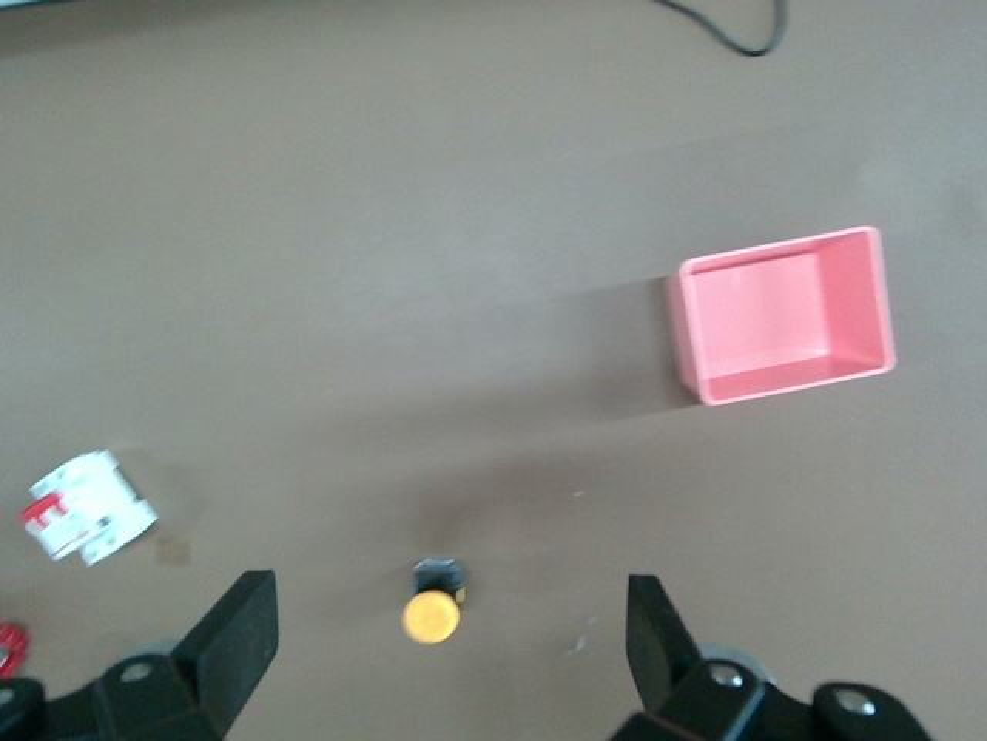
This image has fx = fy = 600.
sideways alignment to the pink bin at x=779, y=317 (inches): 10 right
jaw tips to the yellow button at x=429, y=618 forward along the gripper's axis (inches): 10
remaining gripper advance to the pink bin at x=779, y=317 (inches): 14
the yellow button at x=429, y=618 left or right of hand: left
